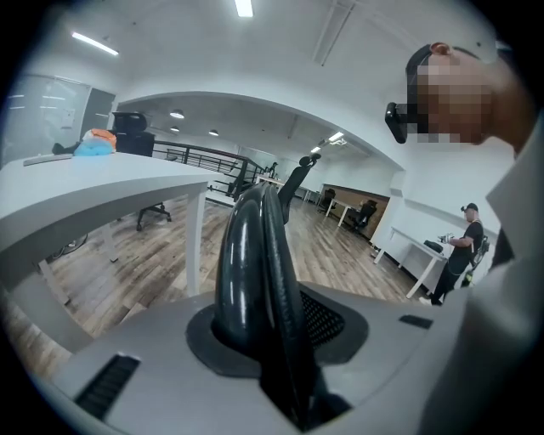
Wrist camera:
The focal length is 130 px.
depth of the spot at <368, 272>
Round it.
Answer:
approx. 165 cm
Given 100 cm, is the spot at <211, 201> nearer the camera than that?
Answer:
no
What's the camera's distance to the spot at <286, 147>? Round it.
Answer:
approx. 436 cm
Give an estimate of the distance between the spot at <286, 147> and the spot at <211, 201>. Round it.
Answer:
approx. 344 cm
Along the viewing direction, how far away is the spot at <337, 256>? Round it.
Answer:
approx. 190 cm
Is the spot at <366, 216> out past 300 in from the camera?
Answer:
no
